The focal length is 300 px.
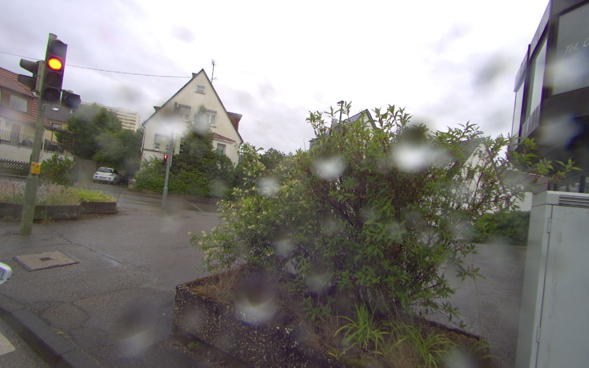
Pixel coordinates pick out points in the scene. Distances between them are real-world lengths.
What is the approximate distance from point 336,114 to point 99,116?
141ft

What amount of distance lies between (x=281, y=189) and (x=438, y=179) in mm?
1713

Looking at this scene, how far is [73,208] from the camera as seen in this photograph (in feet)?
23.1

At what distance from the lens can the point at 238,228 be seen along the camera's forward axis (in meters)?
9.06

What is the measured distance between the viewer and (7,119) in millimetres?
25892

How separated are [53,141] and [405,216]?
188ft

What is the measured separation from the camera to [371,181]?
2308 mm

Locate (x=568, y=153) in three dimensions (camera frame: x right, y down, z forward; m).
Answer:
(7.74, -1.06, 8.58)

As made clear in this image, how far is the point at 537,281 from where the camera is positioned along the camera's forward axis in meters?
6.06

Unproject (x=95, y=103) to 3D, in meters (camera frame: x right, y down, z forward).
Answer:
(-24.86, -10.64, 37.57)

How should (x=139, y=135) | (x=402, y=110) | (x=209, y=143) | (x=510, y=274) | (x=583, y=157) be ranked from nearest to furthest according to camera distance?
1. (x=402, y=110)
2. (x=510, y=274)
3. (x=583, y=157)
4. (x=209, y=143)
5. (x=139, y=135)

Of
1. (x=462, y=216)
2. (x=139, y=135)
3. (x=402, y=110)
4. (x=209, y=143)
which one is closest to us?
(x=402, y=110)

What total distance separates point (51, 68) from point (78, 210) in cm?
323

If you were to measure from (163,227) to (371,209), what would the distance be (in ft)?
22.3

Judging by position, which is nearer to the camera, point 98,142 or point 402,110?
point 402,110

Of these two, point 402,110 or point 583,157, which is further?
point 583,157

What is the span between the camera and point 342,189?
2359 millimetres

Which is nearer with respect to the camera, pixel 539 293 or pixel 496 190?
pixel 496 190

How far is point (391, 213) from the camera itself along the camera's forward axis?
2.01 m

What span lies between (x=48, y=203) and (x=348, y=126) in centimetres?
742

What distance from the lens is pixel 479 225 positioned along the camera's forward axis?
7.58 ft

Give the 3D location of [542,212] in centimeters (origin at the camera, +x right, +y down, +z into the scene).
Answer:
(153, 12, 188)

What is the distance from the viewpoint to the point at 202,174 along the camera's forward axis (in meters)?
24.5
